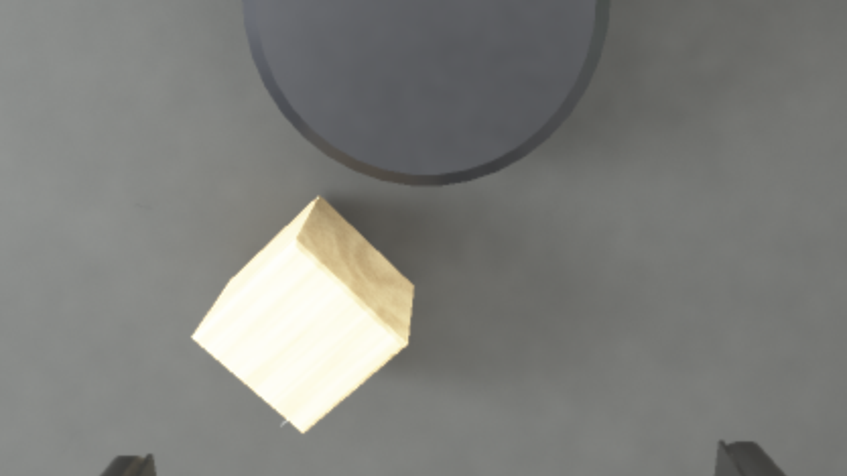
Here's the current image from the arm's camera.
[INFO] the cube depth estimate: 0.197 meters
[INFO] the can depth estimate: 0.175 meters
[INFO] point (263,472) depth estimate: 0.262 meters
[INFO] TCP correction for the can: Left 0.002 meters, up 0.077 meters
